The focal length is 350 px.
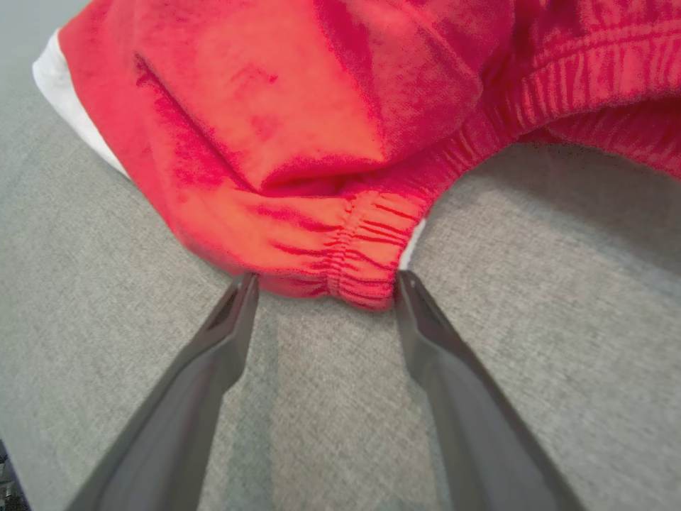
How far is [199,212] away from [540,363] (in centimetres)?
10.9

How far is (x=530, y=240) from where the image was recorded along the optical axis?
116 mm

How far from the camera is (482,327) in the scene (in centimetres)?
10.5

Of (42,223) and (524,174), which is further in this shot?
(42,223)

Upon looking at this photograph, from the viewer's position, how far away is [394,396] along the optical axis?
100mm

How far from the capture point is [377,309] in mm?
107

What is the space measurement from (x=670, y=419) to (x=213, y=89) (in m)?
0.154

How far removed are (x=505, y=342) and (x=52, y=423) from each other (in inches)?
6.20

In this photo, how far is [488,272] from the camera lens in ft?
0.372

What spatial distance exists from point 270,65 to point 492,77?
63 mm

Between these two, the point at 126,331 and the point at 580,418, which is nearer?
the point at 580,418

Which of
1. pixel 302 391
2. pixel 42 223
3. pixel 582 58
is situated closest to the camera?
pixel 582 58

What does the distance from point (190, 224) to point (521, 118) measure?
0.333 feet

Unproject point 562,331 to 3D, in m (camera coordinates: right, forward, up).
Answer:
(0.061, 0.101, -0.021)

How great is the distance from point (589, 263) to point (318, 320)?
8.4 cm

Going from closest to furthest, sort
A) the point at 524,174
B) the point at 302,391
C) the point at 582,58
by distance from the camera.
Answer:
the point at 582,58
the point at 302,391
the point at 524,174

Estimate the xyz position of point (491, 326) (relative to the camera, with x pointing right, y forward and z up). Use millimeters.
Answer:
(44, 105, -20)

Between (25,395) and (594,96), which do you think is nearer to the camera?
(594,96)

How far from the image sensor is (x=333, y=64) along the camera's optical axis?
9.8cm

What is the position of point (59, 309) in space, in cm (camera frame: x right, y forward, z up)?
(-12.2, 14.3, -2.4)

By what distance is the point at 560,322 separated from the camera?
103 mm

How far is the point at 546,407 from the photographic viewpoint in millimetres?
93

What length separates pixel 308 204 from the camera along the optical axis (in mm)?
105
